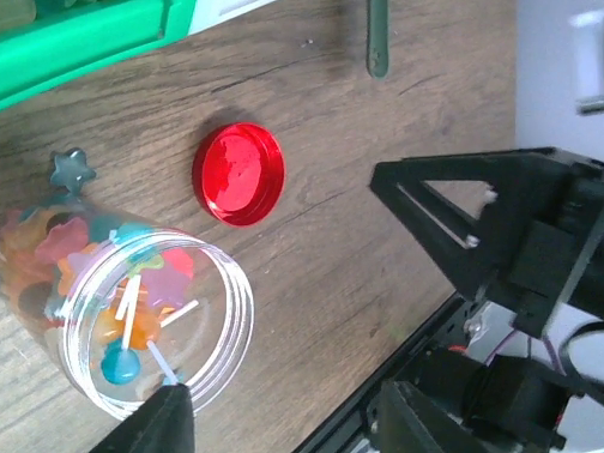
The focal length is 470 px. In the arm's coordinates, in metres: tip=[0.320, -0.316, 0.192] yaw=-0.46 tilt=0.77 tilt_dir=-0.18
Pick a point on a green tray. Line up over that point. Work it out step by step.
Green tray: pixel (53, 37)
Where the gripper would land: (104, 295)
Error right in the picture ~ 0.007 m, ignoring height (the point only appears left of the landing spot because of the viewpoint)
Error up in the picture ~ 0.090 m
Picture right, in the arm's axes = (cos(yaw), sin(yaw)) = (cos(-0.46), sin(-0.46)) = (0.896, -0.444)
Picture up, in the arm's axes = (-sin(yaw), cos(yaw)) = (0.444, 0.896)
Move = error right * picture right + error up * picture up = 0.007 * (0.896, -0.444) + 0.090 * (0.444, 0.896) = (0.046, 0.078) m
New position = tip + move = (0.320, -0.316) + (0.046, 0.078) = (0.366, -0.238) m
Length of the move = sqrt(0.046**2 + 0.078**2) = 0.091 m
Lined up to begin with (within 0.02 m)? 0.091 >= 0.02, so no
